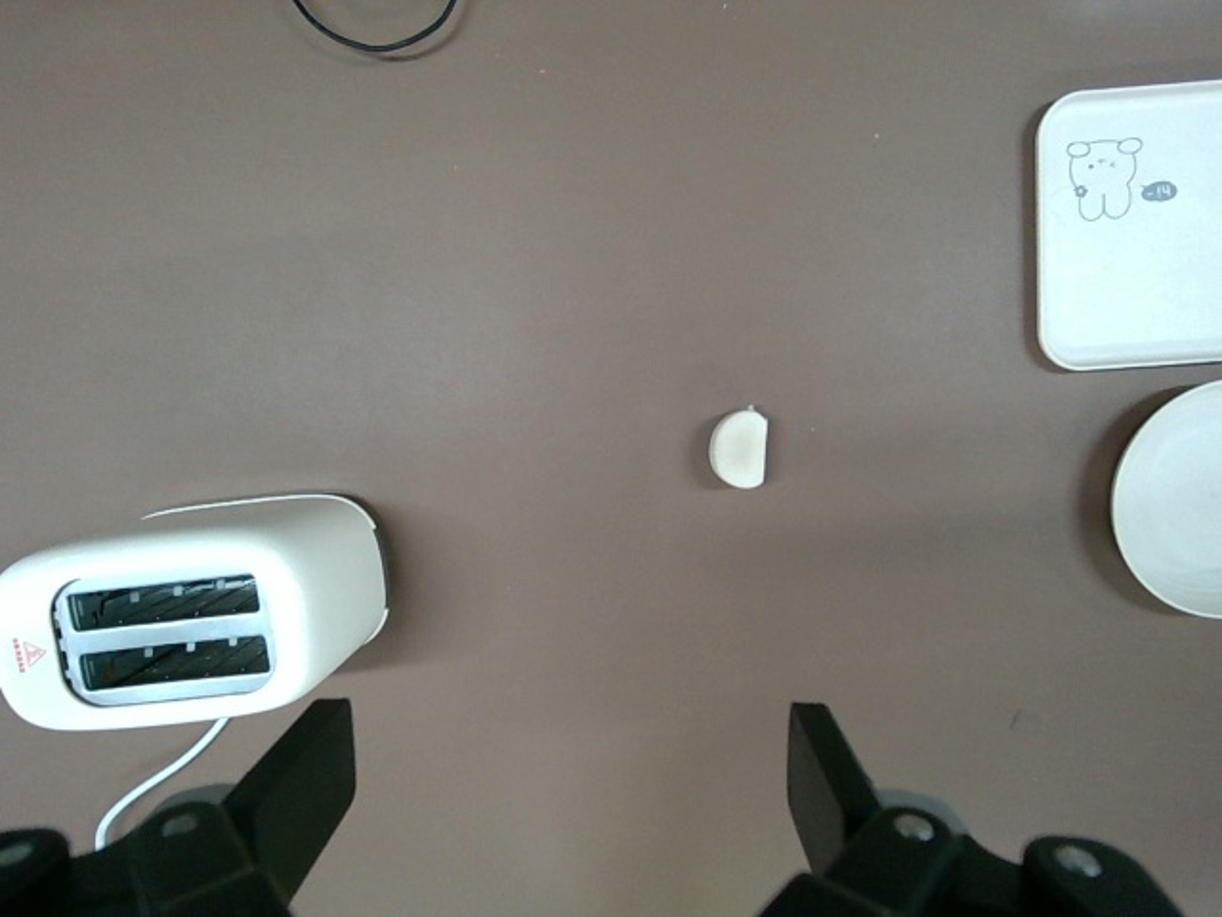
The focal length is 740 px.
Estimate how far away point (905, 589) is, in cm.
63.1
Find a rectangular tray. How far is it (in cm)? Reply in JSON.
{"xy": [1137, 230], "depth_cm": 59.8}
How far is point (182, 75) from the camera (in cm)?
60.1
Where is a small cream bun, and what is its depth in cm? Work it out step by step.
Position in the image: (739, 449)
Opposite edges: (737, 409), (737, 488)
Apparent span = 488 - 409 = 79 px
Physical span ~ 6.2 cm
Distance from the camera = focal length * physical span / apparent span = 740 * 6.2 / 79 = 58.1 cm
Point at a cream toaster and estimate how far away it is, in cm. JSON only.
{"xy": [193, 608], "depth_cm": 51.7}
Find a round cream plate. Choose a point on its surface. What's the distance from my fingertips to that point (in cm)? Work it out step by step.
Where the fingertips would meet: at (570, 746), depth ~ 16.4 cm
Round cream plate: at (1175, 501), depth ~ 61.6 cm
Ahead = object depth - fingertip depth = 61.6 - 16.4 = 45.2 cm
Right of the fingertips ~ 48.0 cm
Down from the fingertips ~ -3.3 cm
Total distance = sqrt(ahead**2 + right**2 + down**2) = sqrt(45.2**2 + 48.0**2 + (-3.3)**2) = 66.0 cm
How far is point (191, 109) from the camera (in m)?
0.604
